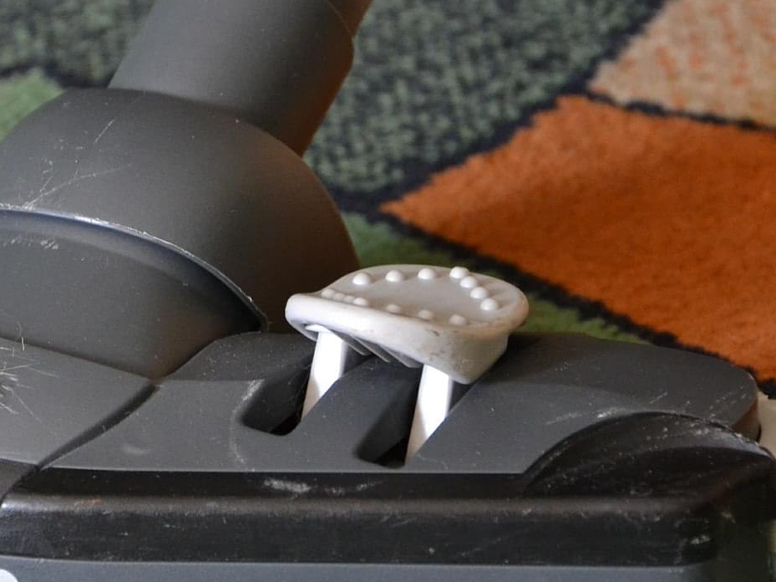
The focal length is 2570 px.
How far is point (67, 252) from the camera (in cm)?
51.2
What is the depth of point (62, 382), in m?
0.478
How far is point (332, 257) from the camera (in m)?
0.536
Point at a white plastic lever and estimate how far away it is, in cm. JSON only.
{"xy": [411, 329], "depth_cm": 46.1}
